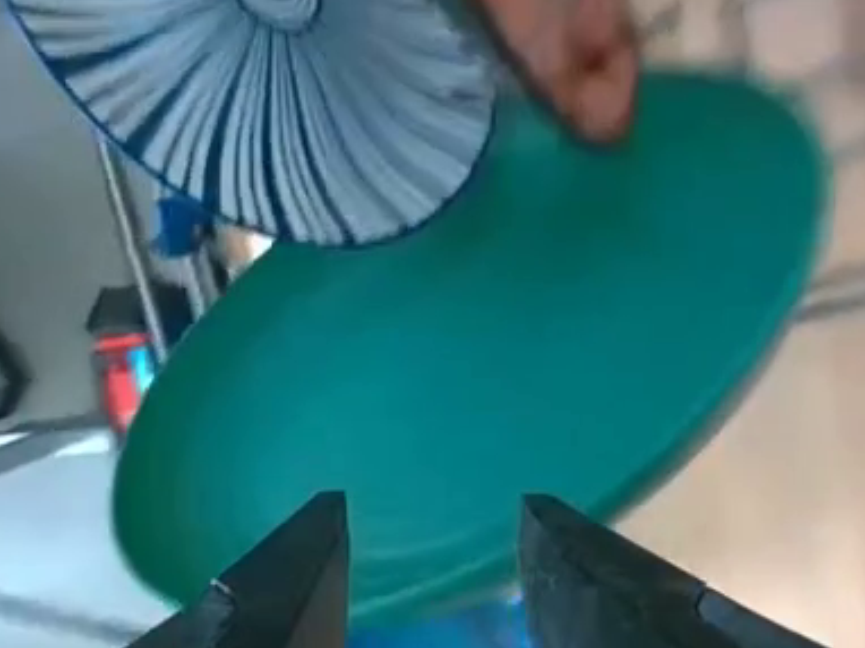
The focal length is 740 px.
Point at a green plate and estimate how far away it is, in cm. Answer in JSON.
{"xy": [501, 356], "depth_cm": 23.4}
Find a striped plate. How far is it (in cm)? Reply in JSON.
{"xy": [288, 91], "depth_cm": 25.4}
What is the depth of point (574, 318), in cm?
22.4
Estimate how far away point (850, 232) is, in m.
0.287
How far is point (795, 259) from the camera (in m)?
0.170
